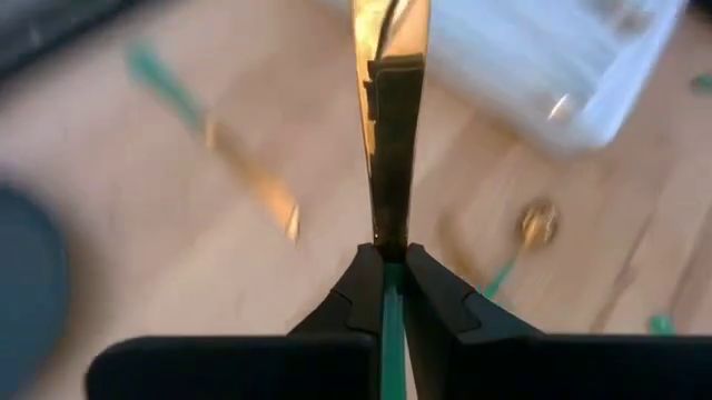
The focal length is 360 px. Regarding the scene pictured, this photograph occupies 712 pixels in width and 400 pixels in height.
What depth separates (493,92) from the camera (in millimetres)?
339

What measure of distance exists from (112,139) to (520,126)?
36.3cm

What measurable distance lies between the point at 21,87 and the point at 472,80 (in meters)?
0.395

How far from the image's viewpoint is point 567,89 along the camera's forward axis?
370mm

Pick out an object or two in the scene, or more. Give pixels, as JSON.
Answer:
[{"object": "teal handle", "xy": [391, 302]}]

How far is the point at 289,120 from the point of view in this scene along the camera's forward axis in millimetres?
324

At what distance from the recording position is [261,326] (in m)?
0.261

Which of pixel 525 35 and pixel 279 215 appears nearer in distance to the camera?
pixel 279 215

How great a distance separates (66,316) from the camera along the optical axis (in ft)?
0.766

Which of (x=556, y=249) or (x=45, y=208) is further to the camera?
(x=556, y=249)

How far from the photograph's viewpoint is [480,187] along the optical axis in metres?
0.325

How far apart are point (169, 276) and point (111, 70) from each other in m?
0.197

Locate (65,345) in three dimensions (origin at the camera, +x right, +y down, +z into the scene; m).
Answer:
(-0.199, 0.096, 0.241)

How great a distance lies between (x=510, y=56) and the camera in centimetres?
37.1

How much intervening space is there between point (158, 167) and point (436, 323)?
0.959ft

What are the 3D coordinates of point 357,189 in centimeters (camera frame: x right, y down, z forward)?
(-0.1, -1.2, 30.9)

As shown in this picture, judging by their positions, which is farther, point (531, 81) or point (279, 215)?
point (531, 81)

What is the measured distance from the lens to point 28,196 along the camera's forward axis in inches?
10.05
